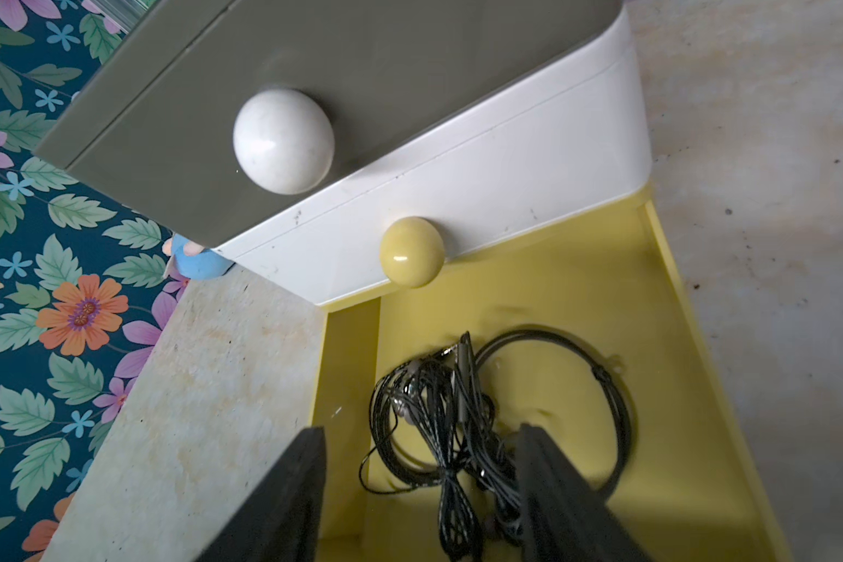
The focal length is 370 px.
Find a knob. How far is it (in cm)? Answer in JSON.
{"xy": [282, 126], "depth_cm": 10.2}
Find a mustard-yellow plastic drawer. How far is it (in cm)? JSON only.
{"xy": [587, 279], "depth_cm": 21.3}
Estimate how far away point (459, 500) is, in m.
0.191
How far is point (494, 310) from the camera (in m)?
0.239
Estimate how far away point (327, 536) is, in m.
0.200
